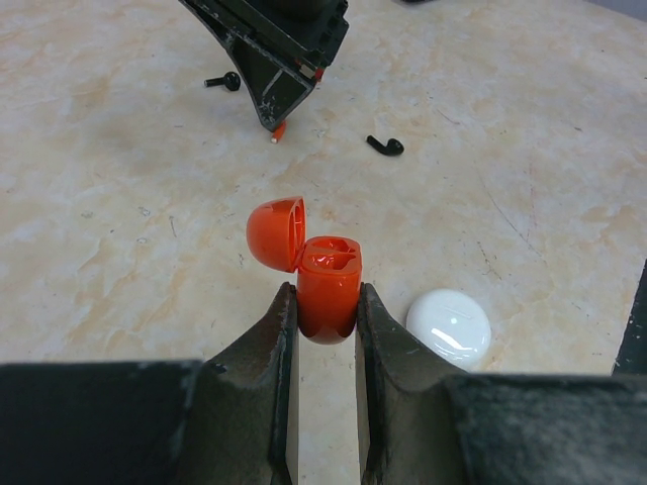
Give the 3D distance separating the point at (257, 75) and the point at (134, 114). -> 124 mm
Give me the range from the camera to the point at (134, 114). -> 334 mm
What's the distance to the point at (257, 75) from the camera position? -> 284 mm
